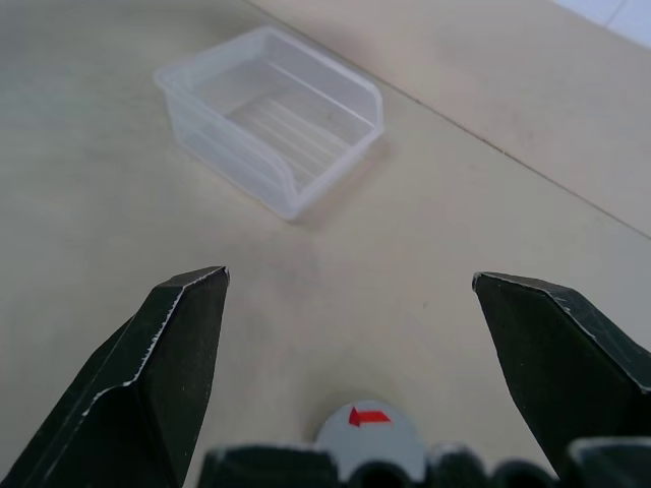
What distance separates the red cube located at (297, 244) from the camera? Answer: Not in view
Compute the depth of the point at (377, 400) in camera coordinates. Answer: 184 mm
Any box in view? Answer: Yes
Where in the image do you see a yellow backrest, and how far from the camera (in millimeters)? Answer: Can't see any yellow backrest
